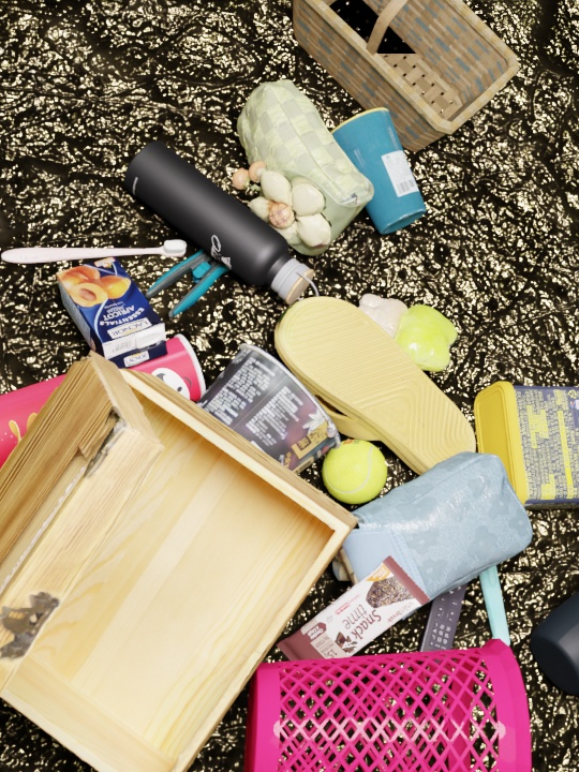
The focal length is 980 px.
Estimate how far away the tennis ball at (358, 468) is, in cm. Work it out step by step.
Edges: (321, 472), (387, 472)
Physical size ≈ 6.7 cm
Size in pixels = 387 - 321 = 66 px
Distance = focal length * physical size / size in pixels = 980 * 6.7 / 66 = 99.5 cm
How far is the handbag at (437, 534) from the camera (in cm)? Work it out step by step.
Edges: (348, 575), (511, 486)
Physical size ≈ 18.3 cm
Size in pixels = sqrt((511 - 348)^2 + (575 - 486)^2) = 186 px
Distance = focal length * physical size / size in pixels = 980 * 18.3 / 186 = 96.4 cm
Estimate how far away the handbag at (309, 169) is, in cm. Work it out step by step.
Edges: (244, 103), (340, 233)
Physical size ≈ 16.9 cm
Size in pixels = sqrt((340 - 244)^2 + (233 - 103)^2) = 162 px
Distance = focal length * physical size / size in pixels = 980 * 16.9 / 162 = 102.2 cm
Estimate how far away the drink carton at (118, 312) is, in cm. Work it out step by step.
Edges: (79, 264), (142, 362)
Physical size ≈ 11.1 cm
Size in pixels = sqrt((142 - 79)^2 + (362 - 264)^2) = 117 px
Distance = focal length * physical size / size in pixels = 980 * 11.1 / 117 = 93.0 cm
